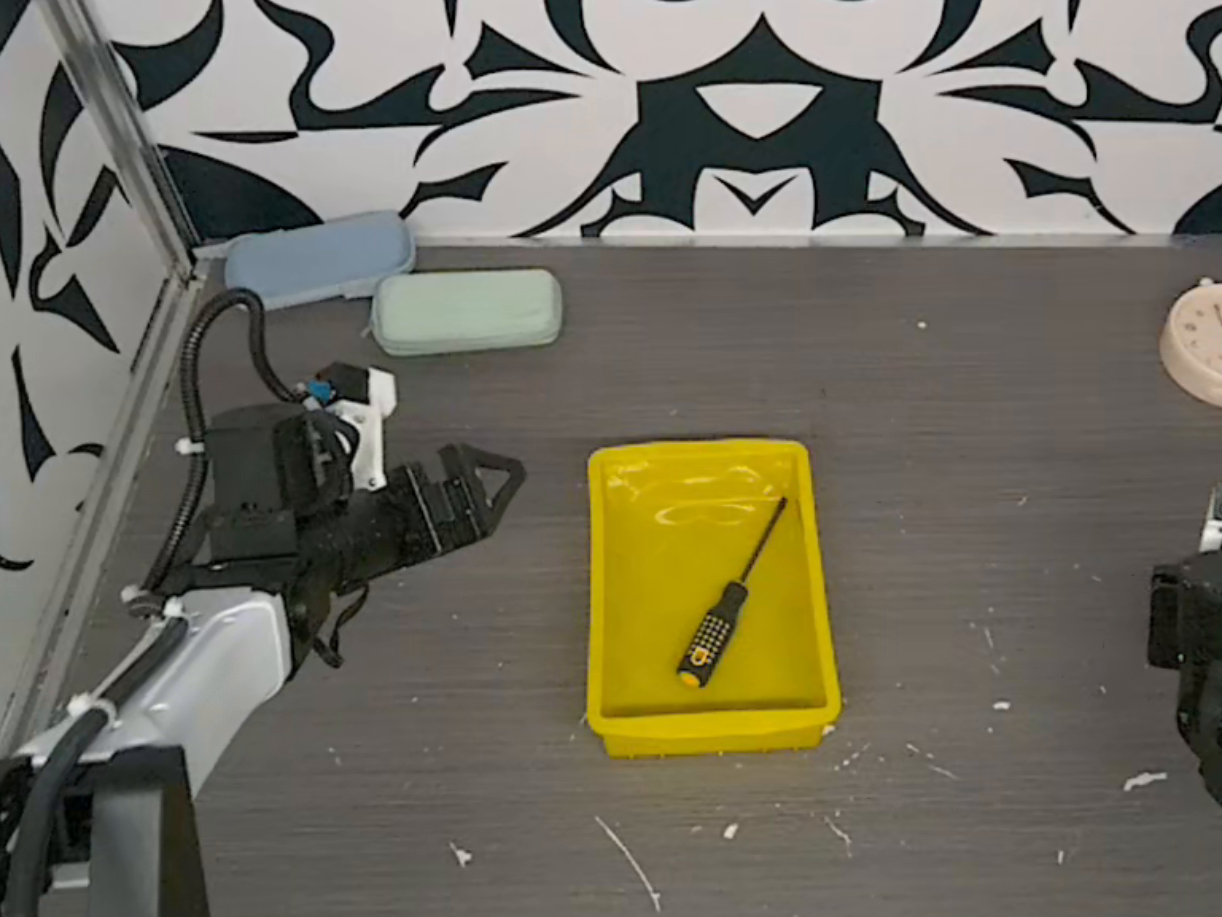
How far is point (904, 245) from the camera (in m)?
1.271
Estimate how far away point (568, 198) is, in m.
1.244
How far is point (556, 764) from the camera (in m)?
0.899
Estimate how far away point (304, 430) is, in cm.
73.7
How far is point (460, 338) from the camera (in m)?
1.136
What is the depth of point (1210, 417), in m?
1.110
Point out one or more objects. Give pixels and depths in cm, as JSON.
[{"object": "black yellow screwdriver", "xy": [708, 637], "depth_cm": 93.0}, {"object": "green glasses case", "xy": [414, 317], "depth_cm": 114.5}, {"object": "yellow plastic bin", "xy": [715, 624], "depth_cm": 93.3}]
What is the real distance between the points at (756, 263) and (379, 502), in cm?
56.3
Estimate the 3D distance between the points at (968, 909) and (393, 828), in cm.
41.0
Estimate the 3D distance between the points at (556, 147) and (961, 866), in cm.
73.9
